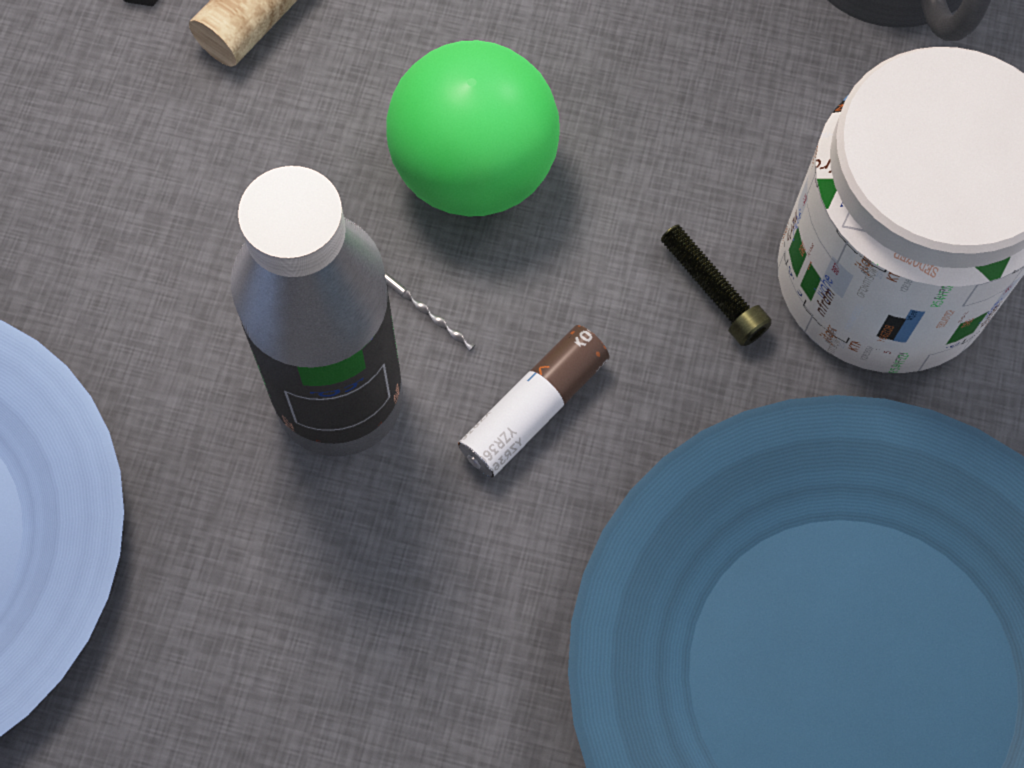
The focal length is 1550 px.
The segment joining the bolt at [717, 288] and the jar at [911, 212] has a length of 10.7 cm.
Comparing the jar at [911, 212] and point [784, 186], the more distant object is point [784, 186].
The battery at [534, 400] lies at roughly 57.4 cm from the camera.
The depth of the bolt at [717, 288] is 59.9 cm.
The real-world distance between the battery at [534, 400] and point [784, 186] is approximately 14.4 cm.
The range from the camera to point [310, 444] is 57.7 cm.
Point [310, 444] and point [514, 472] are 7.7 cm apart.
